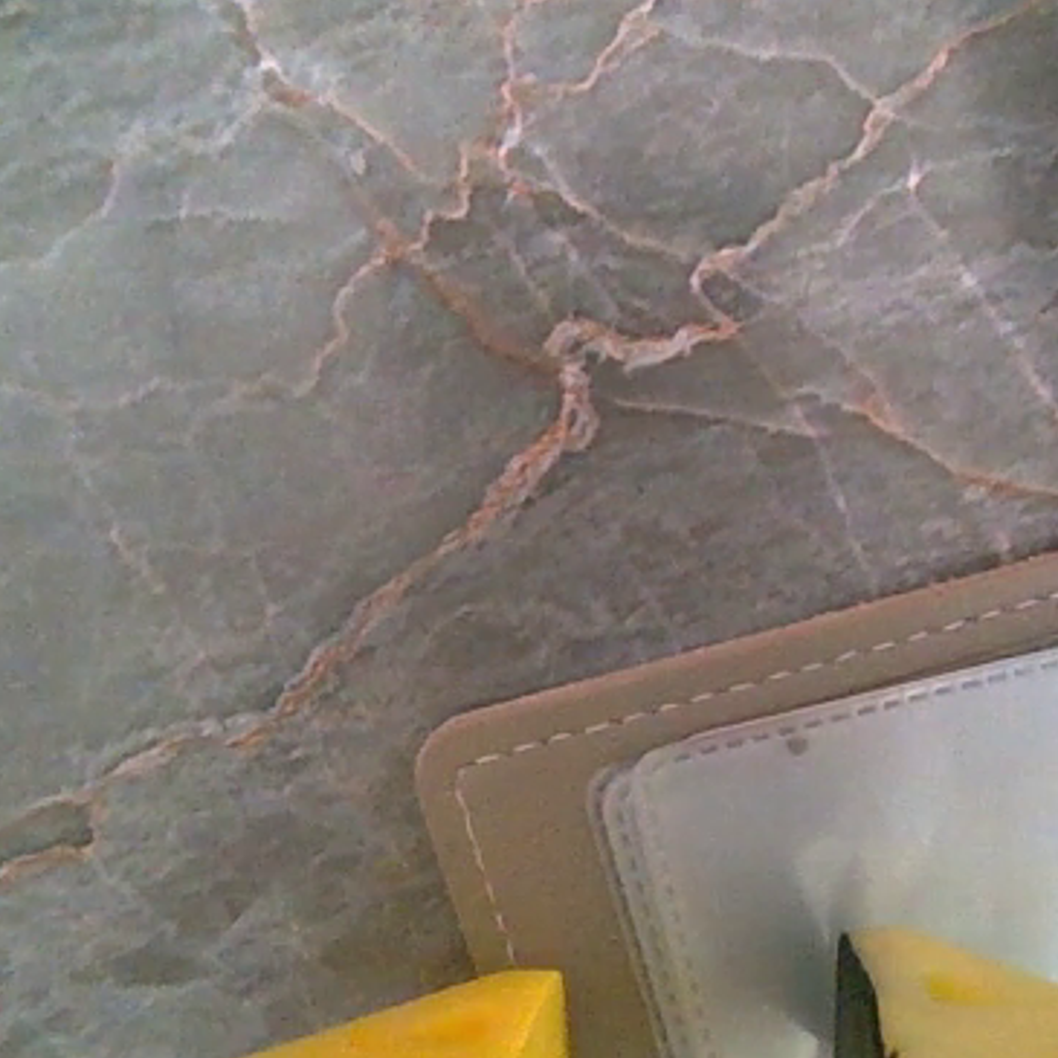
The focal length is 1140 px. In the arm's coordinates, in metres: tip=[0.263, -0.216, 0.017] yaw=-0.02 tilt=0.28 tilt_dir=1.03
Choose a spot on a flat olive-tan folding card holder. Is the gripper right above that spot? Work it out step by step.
Flat olive-tan folding card holder: pixel (511, 813)
Spot straight below the gripper: (692, 962)
Offset right in the image ≈ -0.014 m
Offset up in the image ≈ 0.014 m
Image right, in the arm's axes = (cos(yaw), sin(yaw)) = (cos(-0.02), sin(-0.02)) = (1.000, -0.020)
Image up, in the arm's axes = (-sin(yaw), cos(yaw)) = (0.020, 1.000)
Move = offset right × image right + offset up × image up = -0.014 × (1.000, -0.020) + 0.014 × (0.020, 1.000) = (-0.014, 0.014) m
New position = tip + move = (0.263, -0.216) + (-0.014, 0.014) = (0.249, -0.202) m
Distance to move = √((-0.014)² + 0.014²) = 0.01980 m
Lined up (within 0.02 m)? 0.01980 < 0.02, so yes
